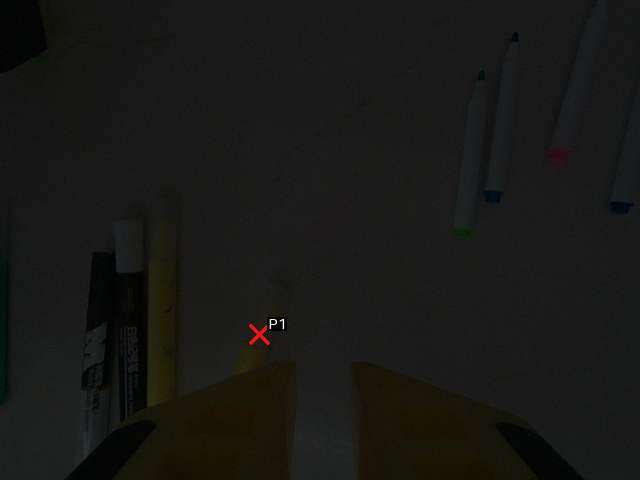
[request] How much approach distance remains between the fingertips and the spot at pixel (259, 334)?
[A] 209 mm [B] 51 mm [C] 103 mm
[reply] C
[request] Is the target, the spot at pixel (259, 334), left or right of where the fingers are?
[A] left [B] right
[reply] A
